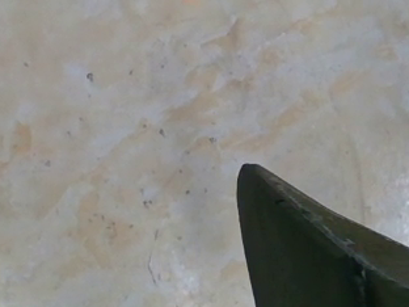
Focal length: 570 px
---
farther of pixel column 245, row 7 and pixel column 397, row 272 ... pixel column 245, row 7
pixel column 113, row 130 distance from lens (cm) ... 33.5
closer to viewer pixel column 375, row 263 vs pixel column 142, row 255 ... pixel column 375, row 263
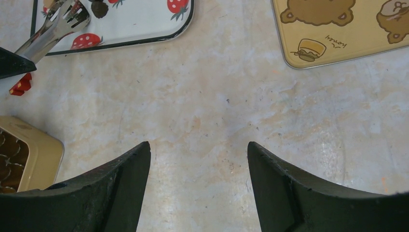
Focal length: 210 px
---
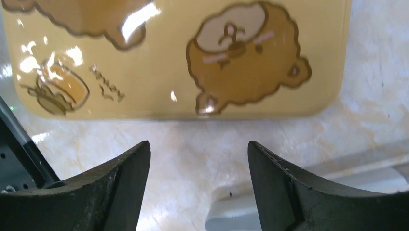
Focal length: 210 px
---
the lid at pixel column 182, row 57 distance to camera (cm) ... 10.7
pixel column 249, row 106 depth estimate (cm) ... 10.9
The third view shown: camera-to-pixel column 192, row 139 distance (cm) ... 18.6
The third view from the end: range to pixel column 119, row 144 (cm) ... 33.4
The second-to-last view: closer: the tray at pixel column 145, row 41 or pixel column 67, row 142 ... tray at pixel column 145, row 41
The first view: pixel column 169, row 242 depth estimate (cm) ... 32.6
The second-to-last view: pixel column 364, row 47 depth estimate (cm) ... 24.2
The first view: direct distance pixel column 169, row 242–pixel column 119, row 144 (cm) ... 6.2
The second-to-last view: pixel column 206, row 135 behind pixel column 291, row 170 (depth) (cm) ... 21.1
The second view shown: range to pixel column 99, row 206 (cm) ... 7.4
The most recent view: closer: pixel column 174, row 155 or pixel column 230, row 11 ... pixel column 230, row 11
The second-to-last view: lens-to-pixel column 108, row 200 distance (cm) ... 8.1
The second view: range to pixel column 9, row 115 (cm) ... 44.5
